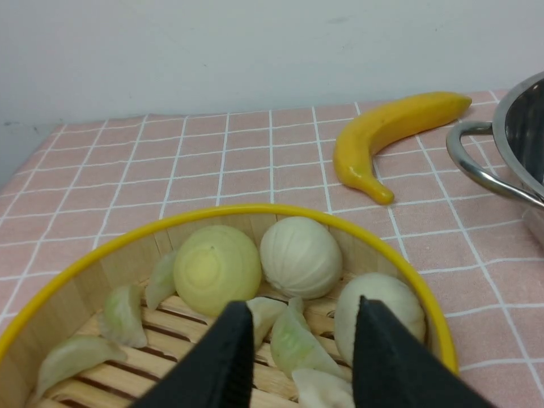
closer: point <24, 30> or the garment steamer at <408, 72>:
No garment steamer visible.
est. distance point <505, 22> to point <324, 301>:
14.6 inches.
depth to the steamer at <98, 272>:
12.5 inches.
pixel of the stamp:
No stamp visible.
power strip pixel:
Power strip not visible.
